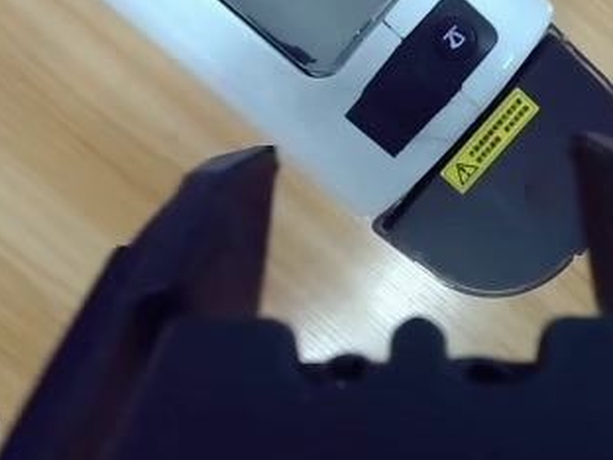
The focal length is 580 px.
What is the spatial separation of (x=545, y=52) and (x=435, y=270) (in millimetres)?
95

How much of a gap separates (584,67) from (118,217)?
1.006 feet

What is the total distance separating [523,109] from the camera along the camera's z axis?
0.211 metres

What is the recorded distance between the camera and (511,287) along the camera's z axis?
22.3 centimetres

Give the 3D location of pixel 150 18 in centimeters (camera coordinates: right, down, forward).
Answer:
(-4.8, -6.6, 19.0)

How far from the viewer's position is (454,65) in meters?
0.159

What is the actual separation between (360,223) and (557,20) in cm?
19.0

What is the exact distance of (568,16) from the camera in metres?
0.358

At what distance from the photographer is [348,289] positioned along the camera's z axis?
1.316 ft

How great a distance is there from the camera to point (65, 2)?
389 millimetres

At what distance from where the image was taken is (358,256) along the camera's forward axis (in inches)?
15.62

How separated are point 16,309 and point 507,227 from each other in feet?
1.103

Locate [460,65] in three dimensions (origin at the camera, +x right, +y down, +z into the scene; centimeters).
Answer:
(4.3, -4.7, 15.9)

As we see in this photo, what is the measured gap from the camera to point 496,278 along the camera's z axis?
0.223 m

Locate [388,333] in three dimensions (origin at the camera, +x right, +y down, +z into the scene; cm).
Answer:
(5.6, 7.1, 40.4)

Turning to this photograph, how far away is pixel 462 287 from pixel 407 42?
106 mm

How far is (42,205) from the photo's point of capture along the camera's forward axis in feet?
1.348
